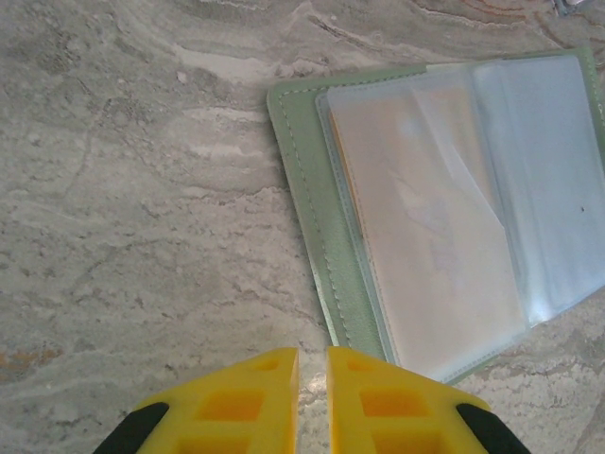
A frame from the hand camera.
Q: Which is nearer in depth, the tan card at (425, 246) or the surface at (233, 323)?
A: The surface at (233, 323), I think.
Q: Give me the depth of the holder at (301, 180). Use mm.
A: About 110 mm.
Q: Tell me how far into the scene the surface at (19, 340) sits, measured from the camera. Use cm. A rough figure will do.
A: It's roughly 8 cm from the lens.
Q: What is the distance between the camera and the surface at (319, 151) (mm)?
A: It's about 112 mm away.
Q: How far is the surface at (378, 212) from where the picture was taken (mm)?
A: Looks like 120 mm.
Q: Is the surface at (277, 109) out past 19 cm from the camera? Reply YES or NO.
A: NO
